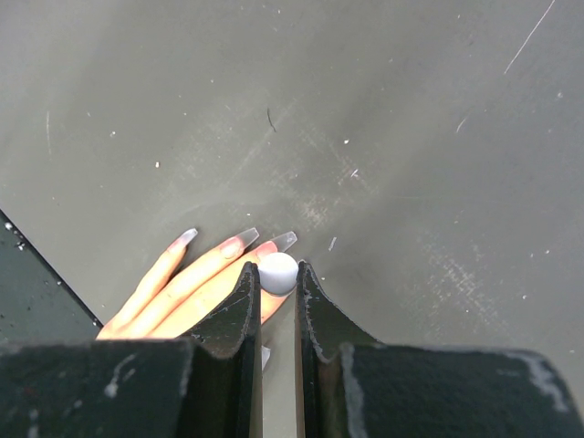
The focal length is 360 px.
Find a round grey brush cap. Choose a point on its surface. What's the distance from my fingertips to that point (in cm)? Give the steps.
Where the fingertips would meet: pixel (282, 270), depth ≈ 14.9 cm
Round grey brush cap: pixel (278, 268), depth ≈ 13.0 cm
Forward = object depth − fingertip depth = 13.0 − 14.9 = -1.9 cm
Right of the fingertips ≈ -0.1 cm
Down from the fingertips ≈ -0.3 cm
Total distance = √(forward² + right² + down²) = √((-1.9)² + (-0.1)² + (-0.3)²) = 1.9 cm
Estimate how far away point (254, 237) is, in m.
0.20
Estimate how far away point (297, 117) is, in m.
0.19
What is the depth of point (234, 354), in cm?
6.4
